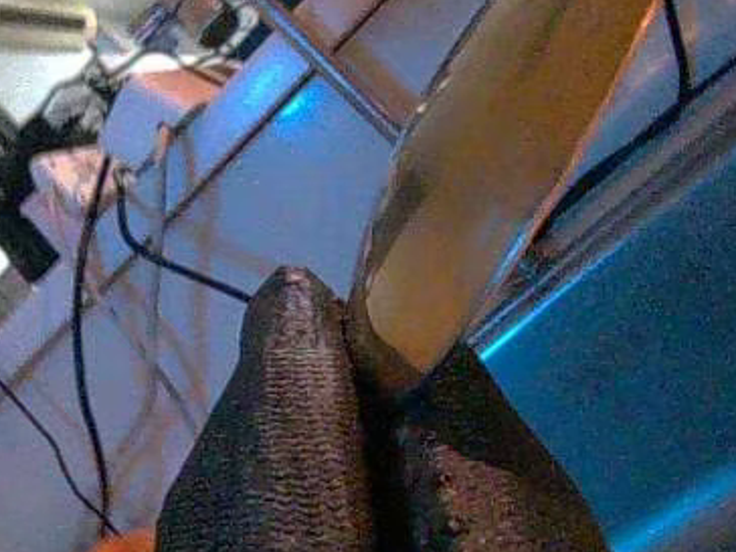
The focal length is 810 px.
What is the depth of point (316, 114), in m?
0.55
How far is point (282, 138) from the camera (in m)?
0.56
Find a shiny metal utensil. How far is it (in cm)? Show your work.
Pixel: (490, 148)
Edges: (473, 23), (607, 102)
Span in the image = √((607 − 473)² + (102 − 23)²) = 156 px
Physical span ≈ 1.4 cm
Distance from the camera = focal length × physical span / span in the image = 810 × 1.4 / 156 = 7.3 cm
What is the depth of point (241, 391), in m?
0.07
